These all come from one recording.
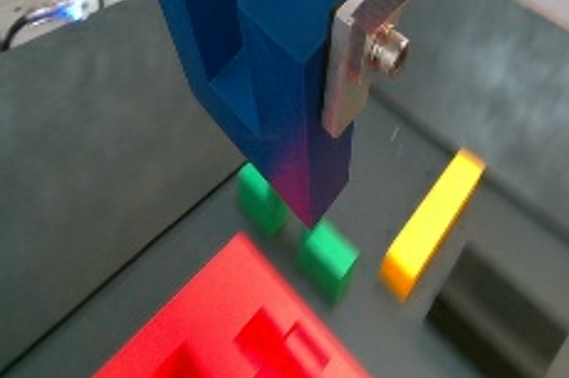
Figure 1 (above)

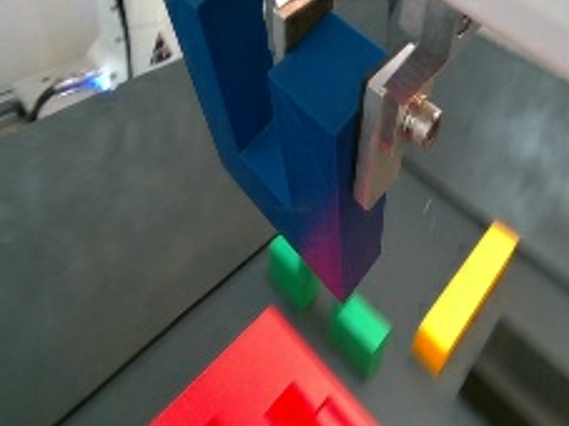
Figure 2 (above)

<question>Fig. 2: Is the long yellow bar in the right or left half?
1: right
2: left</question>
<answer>1</answer>
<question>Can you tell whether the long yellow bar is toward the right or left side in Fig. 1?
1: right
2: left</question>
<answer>1</answer>
